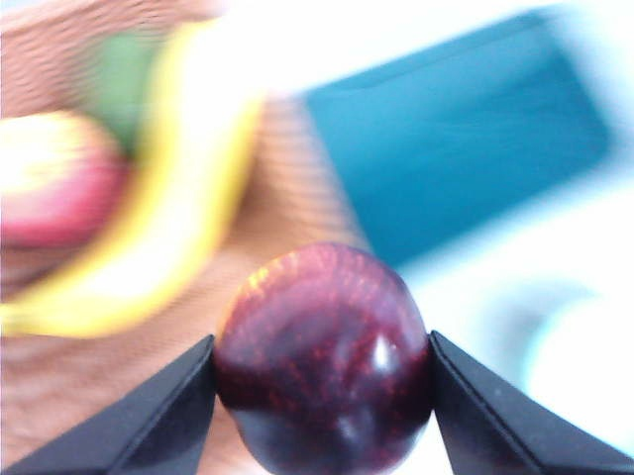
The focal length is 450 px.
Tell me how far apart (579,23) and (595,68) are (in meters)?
0.04

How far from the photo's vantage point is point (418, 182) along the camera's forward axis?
1.081ft

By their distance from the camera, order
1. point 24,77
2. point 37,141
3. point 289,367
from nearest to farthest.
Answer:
point 289,367, point 37,141, point 24,77

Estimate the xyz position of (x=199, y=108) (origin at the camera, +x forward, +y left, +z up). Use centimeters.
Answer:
(24.0, 6.6, 6.9)

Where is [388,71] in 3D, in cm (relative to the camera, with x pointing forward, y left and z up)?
(34.1, -4.9, 12.6)

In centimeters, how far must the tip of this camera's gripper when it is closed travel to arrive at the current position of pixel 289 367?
3.1

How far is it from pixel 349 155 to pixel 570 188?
0.568 ft

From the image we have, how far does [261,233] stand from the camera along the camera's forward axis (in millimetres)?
301

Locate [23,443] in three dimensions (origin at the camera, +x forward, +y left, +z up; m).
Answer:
(0.221, 0.148, -0.102)

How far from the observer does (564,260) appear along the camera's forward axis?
33.7 centimetres

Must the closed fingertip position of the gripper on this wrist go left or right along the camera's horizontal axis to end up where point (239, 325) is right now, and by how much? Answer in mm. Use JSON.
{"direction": "left", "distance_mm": 20}

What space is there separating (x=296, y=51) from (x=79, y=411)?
27.7 centimetres

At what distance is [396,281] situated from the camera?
0.367 ft

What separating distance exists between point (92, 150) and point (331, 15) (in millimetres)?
211

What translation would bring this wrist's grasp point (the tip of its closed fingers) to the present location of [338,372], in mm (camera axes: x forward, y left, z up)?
(-31, -2, 2)

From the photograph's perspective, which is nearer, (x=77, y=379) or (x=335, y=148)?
(x=77, y=379)

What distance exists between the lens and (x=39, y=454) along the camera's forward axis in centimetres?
7.1

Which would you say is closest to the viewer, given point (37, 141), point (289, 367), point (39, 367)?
point (289, 367)

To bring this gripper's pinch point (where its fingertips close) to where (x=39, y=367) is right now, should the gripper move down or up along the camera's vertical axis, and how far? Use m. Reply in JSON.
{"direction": "down", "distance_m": 0.041}

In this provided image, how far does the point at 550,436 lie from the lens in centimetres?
7.4

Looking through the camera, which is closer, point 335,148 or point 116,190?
point 116,190

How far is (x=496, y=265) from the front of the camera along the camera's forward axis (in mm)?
329

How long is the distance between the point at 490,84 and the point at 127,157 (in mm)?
270

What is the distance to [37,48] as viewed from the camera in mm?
264

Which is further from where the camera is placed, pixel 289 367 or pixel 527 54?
pixel 527 54

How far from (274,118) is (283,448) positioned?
0.659ft

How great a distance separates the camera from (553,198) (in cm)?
34.4
